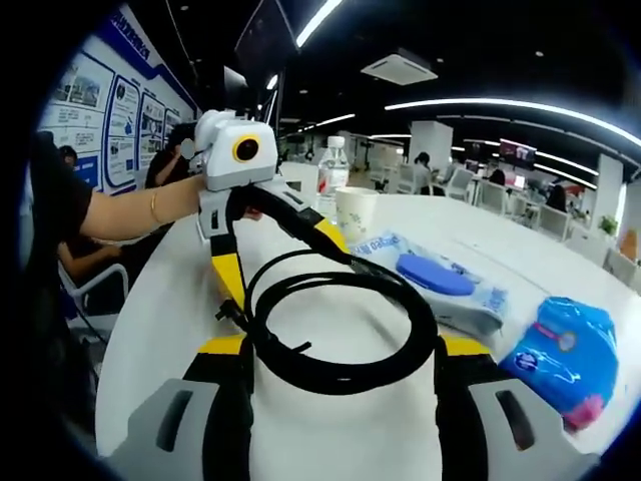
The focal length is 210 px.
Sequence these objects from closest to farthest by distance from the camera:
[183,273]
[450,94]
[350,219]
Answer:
1. [183,273]
2. [350,219]
3. [450,94]

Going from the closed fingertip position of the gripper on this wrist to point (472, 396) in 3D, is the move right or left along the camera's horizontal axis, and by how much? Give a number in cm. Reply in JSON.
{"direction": "right", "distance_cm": 3.5}

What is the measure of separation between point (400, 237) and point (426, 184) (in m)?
3.314

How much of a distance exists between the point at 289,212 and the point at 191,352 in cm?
15.7

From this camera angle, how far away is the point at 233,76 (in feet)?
3.429

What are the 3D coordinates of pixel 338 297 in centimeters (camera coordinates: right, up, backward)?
(-0.1, -5.6, -21.8)

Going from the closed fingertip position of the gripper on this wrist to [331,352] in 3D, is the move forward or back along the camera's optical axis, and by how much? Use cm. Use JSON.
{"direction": "forward", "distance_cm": 2.3}

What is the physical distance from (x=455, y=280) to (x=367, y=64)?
3895 mm

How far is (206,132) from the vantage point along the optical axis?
15.7 centimetres

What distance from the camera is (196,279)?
0.705ft

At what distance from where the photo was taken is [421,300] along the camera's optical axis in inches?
5.70

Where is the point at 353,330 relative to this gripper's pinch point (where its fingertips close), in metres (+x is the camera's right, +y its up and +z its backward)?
(0.001, -0.020, -0.047)

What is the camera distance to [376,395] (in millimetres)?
116

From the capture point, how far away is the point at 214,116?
0.514 ft

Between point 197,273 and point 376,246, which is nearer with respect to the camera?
point 197,273

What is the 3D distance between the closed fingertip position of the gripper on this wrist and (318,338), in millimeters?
51

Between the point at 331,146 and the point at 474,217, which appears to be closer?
the point at 331,146

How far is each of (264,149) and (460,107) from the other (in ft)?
16.730

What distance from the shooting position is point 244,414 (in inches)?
2.05

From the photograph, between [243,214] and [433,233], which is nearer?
[243,214]

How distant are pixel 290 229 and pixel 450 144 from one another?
5.388 metres

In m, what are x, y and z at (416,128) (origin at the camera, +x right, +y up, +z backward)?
(1.884, 2.831, -4.411)

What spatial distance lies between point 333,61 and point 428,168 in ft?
8.510

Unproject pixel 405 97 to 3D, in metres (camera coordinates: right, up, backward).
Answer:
(1.457, 3.245, -3.718)

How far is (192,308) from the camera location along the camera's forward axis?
0.556ft

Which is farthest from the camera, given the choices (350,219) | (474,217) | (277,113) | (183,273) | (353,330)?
(277,113)

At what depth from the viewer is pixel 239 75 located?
42.65 inches
